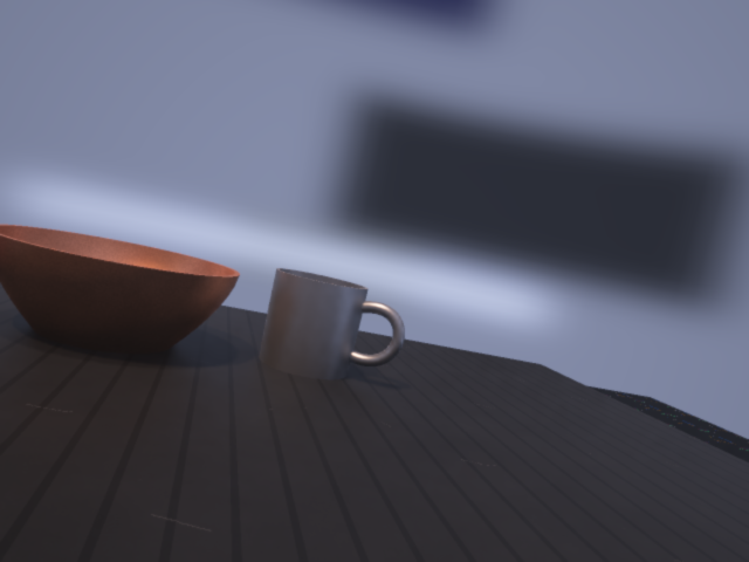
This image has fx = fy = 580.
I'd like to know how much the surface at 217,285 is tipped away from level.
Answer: About 77°
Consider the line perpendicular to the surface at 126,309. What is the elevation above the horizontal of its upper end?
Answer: About 31°
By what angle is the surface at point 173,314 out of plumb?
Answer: About 31°
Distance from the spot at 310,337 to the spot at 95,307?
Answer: About 15.3 cm
